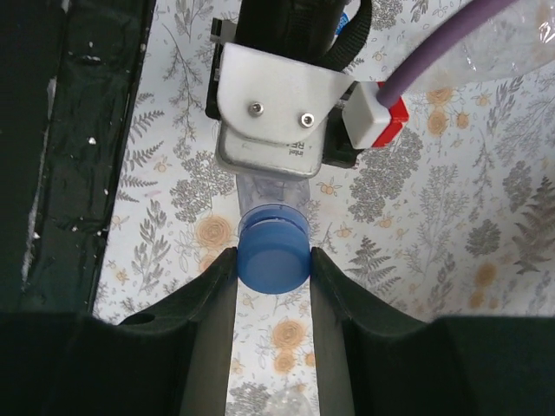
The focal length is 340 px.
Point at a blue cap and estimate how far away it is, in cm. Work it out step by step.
Location: (274, 258)
Edges: (273, 203), (273, 294)
Size in the image = 294 - 203 = 91 px
Real size ≈ 4.0 cm
Distance from the camera = focal length * real size / size in the image = 340 * 4.0 / 91 = 14.9 cm
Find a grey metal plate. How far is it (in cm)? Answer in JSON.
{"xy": [277, 113], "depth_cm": 12.7}
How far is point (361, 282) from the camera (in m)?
0.456
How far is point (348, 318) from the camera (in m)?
0.074
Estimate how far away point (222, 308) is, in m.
0.099
